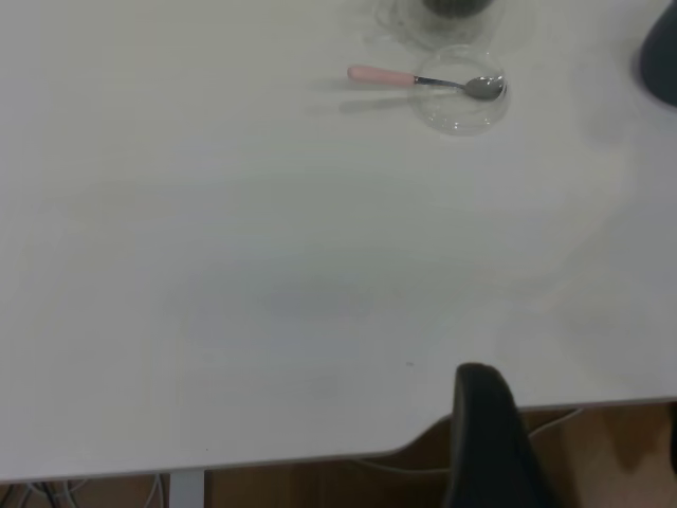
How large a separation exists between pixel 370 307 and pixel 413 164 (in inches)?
5.32

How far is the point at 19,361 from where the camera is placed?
0.467 m

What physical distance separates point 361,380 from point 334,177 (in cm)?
17.3

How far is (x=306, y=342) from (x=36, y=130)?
0.964 ft

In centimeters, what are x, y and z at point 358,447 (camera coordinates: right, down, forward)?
(0.9, 12.9, 45.2)

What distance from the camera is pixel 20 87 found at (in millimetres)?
566

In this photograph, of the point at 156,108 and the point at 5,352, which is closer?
the point at 5,352

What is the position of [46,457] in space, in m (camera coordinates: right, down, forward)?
(-0.202, 0.133, 0.442)

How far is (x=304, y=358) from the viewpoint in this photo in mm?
475

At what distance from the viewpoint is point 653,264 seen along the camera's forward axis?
1.695ft

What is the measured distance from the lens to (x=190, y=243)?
510 mm

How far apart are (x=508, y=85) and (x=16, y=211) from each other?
0.429 metres

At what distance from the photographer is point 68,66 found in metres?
0.578

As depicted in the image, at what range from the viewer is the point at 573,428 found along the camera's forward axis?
1.340 m

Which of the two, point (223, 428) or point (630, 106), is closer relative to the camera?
point (223, 428)

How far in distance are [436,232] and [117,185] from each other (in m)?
0.261

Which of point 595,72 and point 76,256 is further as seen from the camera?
point 595,72

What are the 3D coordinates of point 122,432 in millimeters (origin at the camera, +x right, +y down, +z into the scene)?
(-154, 118, 450)

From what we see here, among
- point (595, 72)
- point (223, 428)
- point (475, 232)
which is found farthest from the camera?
point (595, 72)

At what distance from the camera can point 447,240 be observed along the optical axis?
1.703 ft

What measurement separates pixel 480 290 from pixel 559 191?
116 mm

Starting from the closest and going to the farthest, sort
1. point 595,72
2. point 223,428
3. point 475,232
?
point 223,428, point 475,232, point 595,72

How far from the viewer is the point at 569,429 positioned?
4.391 ft
